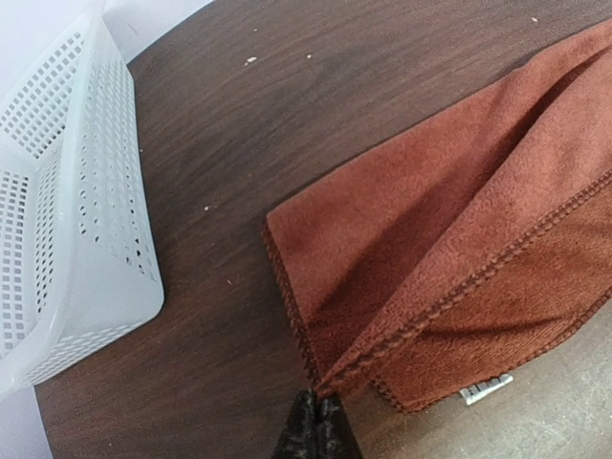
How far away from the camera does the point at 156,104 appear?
0.892 feet

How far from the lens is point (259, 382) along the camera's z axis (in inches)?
6.55

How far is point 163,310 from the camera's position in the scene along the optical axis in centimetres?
19.8

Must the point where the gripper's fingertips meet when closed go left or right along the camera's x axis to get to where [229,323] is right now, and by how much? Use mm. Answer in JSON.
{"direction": "left", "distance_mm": 52}

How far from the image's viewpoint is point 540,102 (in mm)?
160

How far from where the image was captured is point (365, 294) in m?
0.161

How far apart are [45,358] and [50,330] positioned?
0.051ft

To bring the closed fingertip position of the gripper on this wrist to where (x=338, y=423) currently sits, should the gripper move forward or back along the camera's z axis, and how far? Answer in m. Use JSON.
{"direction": "back", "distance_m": 0.021}

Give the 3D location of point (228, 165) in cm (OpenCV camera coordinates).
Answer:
(-6.1, -5.2, 21.7)

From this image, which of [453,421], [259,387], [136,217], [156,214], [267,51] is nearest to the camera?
[453,421]

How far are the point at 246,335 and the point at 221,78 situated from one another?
0.215 metres

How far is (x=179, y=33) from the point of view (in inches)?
12.22

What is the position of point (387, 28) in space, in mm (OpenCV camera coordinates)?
(60, -172, 219)

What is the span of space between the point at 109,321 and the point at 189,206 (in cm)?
10.2

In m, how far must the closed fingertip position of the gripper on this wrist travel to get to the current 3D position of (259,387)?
0.084

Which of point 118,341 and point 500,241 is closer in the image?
point 500,241

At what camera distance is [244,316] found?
180 mm

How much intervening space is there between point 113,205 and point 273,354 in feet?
0.409

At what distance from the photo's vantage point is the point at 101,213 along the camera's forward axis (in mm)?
140

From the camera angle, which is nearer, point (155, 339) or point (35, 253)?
point (155, 339)

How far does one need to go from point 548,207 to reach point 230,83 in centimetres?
25.0

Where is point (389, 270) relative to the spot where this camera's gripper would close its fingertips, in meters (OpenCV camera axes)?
(0.038, -0.037, 0.068)

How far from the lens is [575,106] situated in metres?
0.145

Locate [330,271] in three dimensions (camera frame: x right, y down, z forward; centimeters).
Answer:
(0.9, 1.7, 17.0)

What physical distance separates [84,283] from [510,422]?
0.210 m

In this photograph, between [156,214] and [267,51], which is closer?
[156,214]

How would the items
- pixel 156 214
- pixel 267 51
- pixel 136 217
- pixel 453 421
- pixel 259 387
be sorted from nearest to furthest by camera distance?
pixel 453 421
pixel 259 387
pixel 136 217
pixel 156 214
pixel 267 51
